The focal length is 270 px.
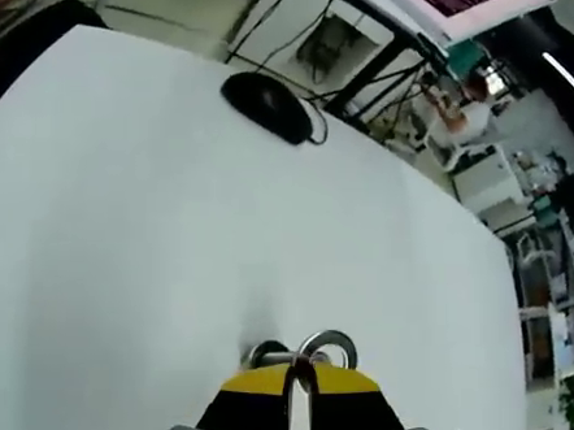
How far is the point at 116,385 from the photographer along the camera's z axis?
0.387ft

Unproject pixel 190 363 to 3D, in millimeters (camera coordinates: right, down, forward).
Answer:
(-63, 94, 150)

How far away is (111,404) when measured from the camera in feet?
0.359

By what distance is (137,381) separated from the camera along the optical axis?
127 millimetres

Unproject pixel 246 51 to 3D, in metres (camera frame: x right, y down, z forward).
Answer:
(-0.280, -1.129, 1.631)

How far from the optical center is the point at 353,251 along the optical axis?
0.912 feet

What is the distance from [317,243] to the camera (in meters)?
0.256

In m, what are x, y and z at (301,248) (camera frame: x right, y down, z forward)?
(0.013, 0.030, 0.242)

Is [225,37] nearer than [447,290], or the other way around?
[447,290]

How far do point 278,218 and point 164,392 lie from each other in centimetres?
16.8

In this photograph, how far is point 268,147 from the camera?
0.907ft

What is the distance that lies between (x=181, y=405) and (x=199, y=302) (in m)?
0.073

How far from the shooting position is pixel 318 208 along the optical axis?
277 mm

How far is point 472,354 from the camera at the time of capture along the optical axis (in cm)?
34.3

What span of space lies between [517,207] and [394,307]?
13.745 ft

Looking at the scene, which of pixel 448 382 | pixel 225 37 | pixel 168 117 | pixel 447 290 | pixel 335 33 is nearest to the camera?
pixel 168 117

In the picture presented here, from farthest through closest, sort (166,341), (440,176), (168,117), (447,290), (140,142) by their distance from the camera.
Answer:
(440,176) → (447,290) → (168,117) → (140,142) → (166,341)

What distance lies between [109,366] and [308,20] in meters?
1.871

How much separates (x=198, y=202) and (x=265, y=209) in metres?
0.061

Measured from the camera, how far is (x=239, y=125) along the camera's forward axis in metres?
0.269

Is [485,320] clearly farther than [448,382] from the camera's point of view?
Yes

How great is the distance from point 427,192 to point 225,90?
38.6cm

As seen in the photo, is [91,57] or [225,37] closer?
[91,57]
